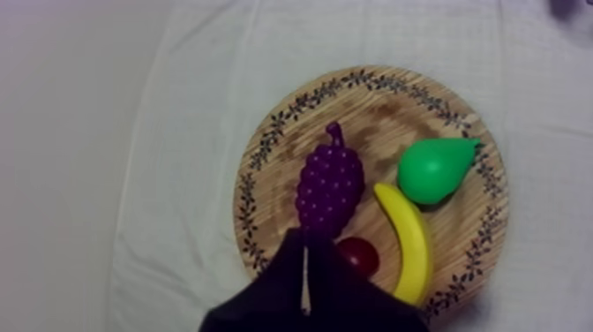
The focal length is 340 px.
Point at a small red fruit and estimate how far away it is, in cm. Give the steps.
Location: (356, 249)
Edge pixels: (346, 238), (376, 270)
Size in pixels = √((376 − 346)² + (270 − 238)²) = 44 px
Real size ≈ 4.6 cm
Depth = focal length × real size ÷ size in pixels = 340 × 4.6 ÷ 44 = 35.5 cm
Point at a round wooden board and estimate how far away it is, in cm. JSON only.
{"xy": [394, 109], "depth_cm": 38.3}
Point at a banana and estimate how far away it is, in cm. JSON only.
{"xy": [410, 227], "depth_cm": 32.5}
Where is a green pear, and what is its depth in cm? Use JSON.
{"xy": [435, 162], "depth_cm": 30.5}
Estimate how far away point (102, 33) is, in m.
0.47
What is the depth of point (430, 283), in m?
0.32
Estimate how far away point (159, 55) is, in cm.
57.4
